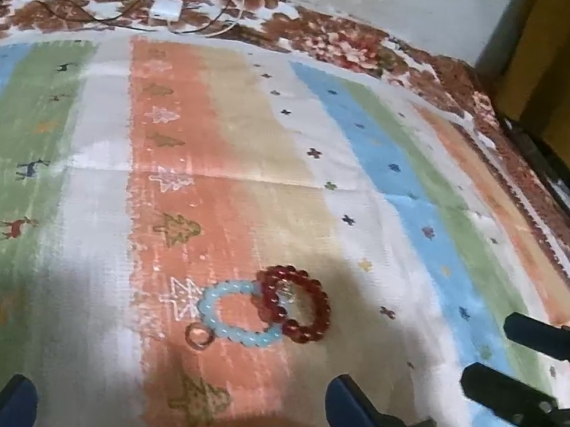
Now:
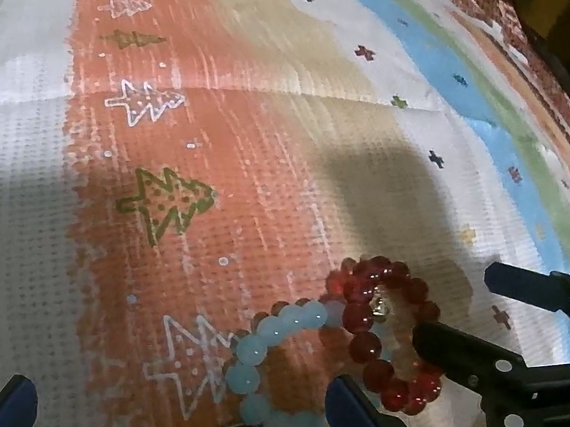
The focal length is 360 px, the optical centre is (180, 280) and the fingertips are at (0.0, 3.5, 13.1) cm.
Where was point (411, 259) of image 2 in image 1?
[314, 272]
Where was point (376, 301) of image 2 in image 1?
[284, 286]
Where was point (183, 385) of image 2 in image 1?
[177, 306]
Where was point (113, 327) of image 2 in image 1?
[146, 279]
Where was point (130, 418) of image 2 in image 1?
[150, 318]
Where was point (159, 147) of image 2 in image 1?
[176, 204]
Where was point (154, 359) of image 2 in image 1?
[164, 293]
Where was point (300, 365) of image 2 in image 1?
[237, 307]
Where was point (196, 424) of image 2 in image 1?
[181, 324]
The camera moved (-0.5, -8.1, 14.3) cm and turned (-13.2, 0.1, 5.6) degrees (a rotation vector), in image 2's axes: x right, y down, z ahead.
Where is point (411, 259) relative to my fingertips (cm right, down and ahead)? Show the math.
In image 1: (314, 272)
Lens distortion: too large to triangulate
Depth ≈ 16.1 cm
Right of the camera ≈ 12.2 cm
Down from the camera ≈ -1.1 cm
From the fingertips = (right, down, depth) − fingertips = (12.2, -1.1, 16.1) − (0.0, 3.5, 13.1) = (12.2, -4.6, 3.0) cm
Between the fingers? no
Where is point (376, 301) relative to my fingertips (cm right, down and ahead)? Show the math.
In image 1: (284, 286)
Lens distortion: significant, but it mostly cancels in the depth
With the camera's turn undone = (284, 286) rotated by (13.2, -0.1, -5.6) degrees = (282, 191)
Parallax in y = 191 − 301 = -110 px
Pixels from centre = 191 − 280 = -89 px
Depth = (focal length × move down − pixels from centre × move ahead) / parallax = (360 × (-8.1) − (-89) × 14.3) / (-110) = (-2916 − (-1272.7)) / (-110) = -1643.3 / (-110) = 14.9 cm
Right of the camera ≈ 9.1 cm
Down from the camera ≈ 1.0 cm
From the fingertips = (right, down, depth) − fingertips = (9.1, 1.0, 14.9) − (0.0, 3.5, 13.1) = (9.1, -2.5, 1.8) cm
Between the fingers? no
